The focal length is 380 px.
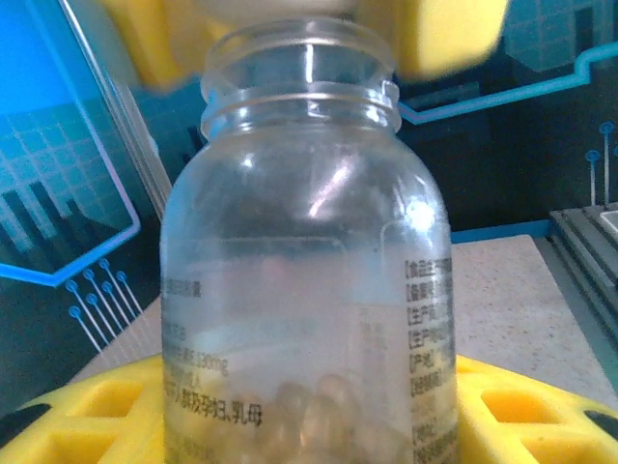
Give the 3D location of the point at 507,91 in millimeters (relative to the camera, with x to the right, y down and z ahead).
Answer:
(300, -212, 563)

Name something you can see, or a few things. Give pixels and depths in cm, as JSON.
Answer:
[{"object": "amber bottle", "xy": [304, 290], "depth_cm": 5.1}]

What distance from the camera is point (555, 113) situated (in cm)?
55.7

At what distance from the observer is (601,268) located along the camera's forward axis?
469 mm

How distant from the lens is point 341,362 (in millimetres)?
50

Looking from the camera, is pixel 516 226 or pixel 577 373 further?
pixel 516 226

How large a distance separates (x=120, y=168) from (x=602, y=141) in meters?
0.835

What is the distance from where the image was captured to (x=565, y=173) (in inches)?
23.17

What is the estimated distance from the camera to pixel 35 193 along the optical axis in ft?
1.924

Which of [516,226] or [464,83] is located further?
[516,226]

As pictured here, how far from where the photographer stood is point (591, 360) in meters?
0.354

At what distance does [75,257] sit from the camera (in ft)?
2.073

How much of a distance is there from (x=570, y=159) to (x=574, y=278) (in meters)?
0.212

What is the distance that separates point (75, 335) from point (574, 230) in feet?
2.625

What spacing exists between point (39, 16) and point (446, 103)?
27.24 inches

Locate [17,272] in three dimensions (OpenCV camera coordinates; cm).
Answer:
(-42.8, 6.0, 54.7)

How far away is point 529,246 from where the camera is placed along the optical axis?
556 millimetres

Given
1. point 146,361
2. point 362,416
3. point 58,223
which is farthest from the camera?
point 58,223
